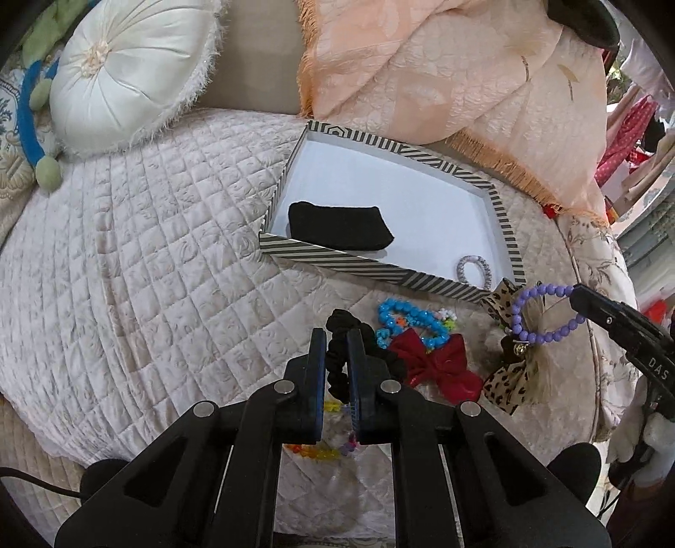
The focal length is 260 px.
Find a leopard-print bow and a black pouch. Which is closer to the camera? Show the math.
Leopard-print bow: pixel (513, 380), depth ≈ 19.5 cm
Black pouch: pixel (340, 228), depth ≈ 25.8 cm
Comparison: 19.5 < 25.8
Answer: leopard-print bow
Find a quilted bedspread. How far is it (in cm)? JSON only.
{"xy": [148, 253], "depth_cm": 22.9}
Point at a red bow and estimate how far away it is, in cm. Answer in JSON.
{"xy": [435, 363], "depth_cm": 21.4}
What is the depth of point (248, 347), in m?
0.209
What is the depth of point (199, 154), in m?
0.316
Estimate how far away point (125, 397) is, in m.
0.156
